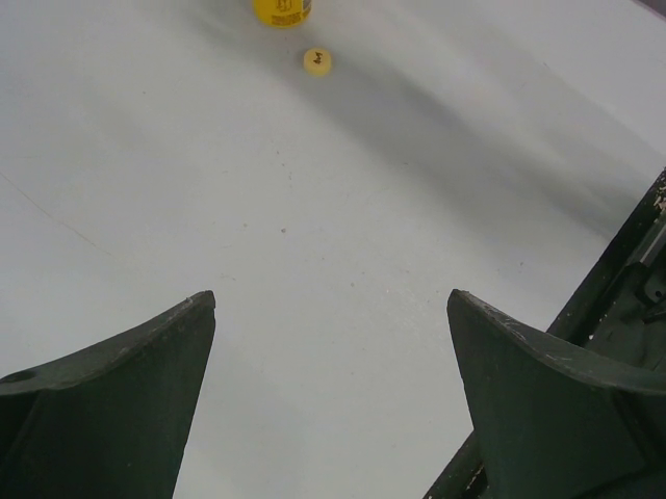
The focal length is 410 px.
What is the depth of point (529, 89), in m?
0.459
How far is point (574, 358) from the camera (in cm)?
8.5
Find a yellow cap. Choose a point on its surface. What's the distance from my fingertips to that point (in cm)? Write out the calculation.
Where the fingertips would meet: pixel (331, 301), depth ~ 14.9 cm
Yellow cap: pixel (317, 57), depth ~ 44.5 cm
Forward = object depth - fingertip depth = 44.5 - 14.9 = 29.6 cm
Right of the fingertips ~ -1.9 cm
Down from the fingertips ~ -23.2 cm
Total distance = sqrt(forward**2 + right**2 + down**2) = sqrt(29.6**2 + (-1.9)**2 + (-23.2)**2) = 37.7 cm
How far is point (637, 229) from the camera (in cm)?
41.9
